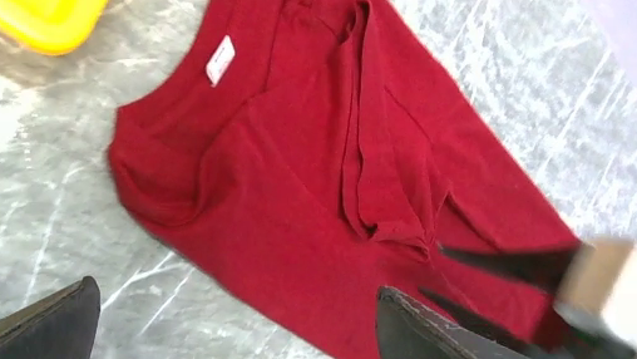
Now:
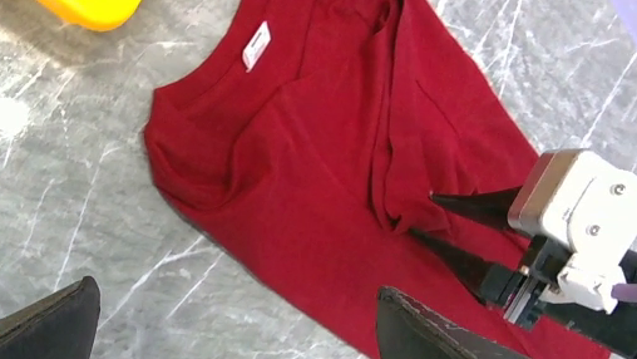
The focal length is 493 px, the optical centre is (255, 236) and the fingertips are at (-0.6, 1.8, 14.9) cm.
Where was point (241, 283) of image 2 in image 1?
[213, 297]
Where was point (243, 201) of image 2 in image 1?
[212, 216]
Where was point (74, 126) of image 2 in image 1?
[36, 148]
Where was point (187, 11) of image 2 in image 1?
[149, 28]
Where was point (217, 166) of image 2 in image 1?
[184, 183]
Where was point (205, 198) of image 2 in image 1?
[172, 215]
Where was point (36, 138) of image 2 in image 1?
out of view
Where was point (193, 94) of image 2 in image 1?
[157, 112]
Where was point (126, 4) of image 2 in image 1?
[81, 27]
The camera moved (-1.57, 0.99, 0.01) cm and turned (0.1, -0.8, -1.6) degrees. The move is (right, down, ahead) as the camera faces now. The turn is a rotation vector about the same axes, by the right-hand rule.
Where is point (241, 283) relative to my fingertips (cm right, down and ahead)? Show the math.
Match in image 1: (213, 297)
Lens distortion: small
Corrected for the turn = (213, 297) rotated by (-0.1, 0.8, 1.6) degrees = (218, 297)
Parallax in x = 218 - 241 = -23 px
Pixels from centre = 218 - 255 = -37 px
Depth = (focal length · move right - pixels from centre · move ahead) / parallax = (493 · (-1.57) - (-37) · 0.01) / (-23) = (-774.01 - (-0.37)) / (-23) = -773.64 / (-23) = 33.6 cm
Right of the camera = (x - centre x) · depth / focal length = (241 - 255) · 33.6 / 493 = -1.0 cm
Down from the camera = (y - centre y) · depth / focal length = (283 - 236) · 33.6 / 493 = 3.2 cm
Offset = (right, down, depth) - fingertips = (-1.0, 3.2, 33.6) - (-0.6, 1.8, 14.9) = (-0.4, 1.4, 18.7) cm
Between the fingers? no
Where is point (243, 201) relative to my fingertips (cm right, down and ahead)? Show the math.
Match in image 1: (212, 216)
Lens distortion: small
Corrected for the turn = (212, 216) rotated by (-0.1, 0.8, 1.6) degrees = (219, 216)
Parallax in x = 219 - 243 = -24 px
Pixels from centre = 219 - 255 = -36 px
Depth = (focal length · move right - pixels from centre · move ahead) / parallax = (493 · (-1.57) - (-36) · 0.01) / (-24) = (-774.01 - (-0.36)) / (-24) = -773.65 / (-24) = 32.2 cm
Right of the camera = (x - centre x) · depth / focal length = (243 - 255) · 32.2 / 493 = -0.8 cm
Down from the camera = (y - centre y) · depth / focal length = (201 - 236) · 32.2 / 493 = -2.3 cm
Offset = (right, down, depth) - fingertips = (-0.8, -2.3, 32.2) - (-0.6, 1.8, 14.9) = (-0.2, -4.1, 17.3) cm
Between the fingers? no
